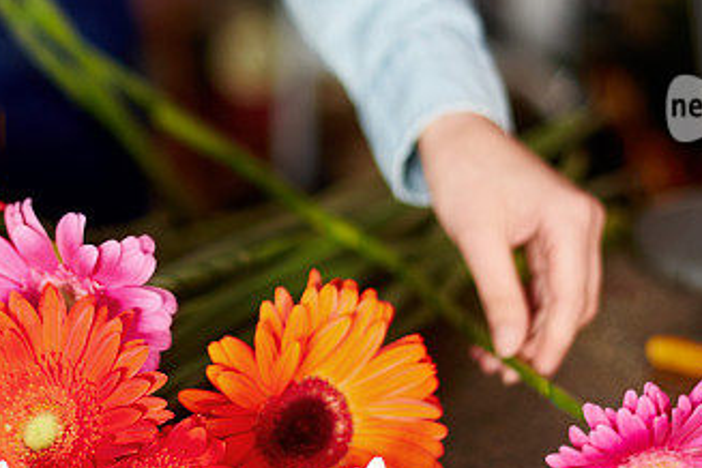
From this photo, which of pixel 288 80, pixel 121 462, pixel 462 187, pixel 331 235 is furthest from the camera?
pixel 288 80

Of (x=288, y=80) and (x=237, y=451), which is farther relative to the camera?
(x=288, y=80)

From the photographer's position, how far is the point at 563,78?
1393 mm

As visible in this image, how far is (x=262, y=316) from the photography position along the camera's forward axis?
0.51 meters

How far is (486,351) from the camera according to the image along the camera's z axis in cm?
69

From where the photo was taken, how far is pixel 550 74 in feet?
5.19

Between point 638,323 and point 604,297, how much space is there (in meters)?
0.04

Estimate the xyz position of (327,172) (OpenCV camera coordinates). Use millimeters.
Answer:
(-41, -106, 2640)

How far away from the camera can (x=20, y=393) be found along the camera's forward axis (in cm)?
49

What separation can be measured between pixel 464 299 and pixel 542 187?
8.0 inches

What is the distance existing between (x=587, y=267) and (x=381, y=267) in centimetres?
19

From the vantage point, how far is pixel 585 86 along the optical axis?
2.10 meters

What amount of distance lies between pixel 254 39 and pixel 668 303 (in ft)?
6.01

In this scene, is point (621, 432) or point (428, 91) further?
point (428, 91)

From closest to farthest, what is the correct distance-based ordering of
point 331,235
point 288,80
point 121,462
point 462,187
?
point 121,462 < point 462,187 < point 331,235 < point 288,80

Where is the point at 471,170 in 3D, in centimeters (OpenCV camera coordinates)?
(5, -3, 67)

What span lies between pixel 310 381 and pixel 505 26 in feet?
7.11

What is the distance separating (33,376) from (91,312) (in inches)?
1.1

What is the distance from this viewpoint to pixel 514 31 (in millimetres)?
2593

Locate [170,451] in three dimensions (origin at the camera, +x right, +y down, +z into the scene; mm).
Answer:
(-59, 70, 499)

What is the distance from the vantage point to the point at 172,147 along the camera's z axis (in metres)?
2.31

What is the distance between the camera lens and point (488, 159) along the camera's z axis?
0.67m

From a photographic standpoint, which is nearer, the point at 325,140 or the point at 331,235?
the point at 331,235
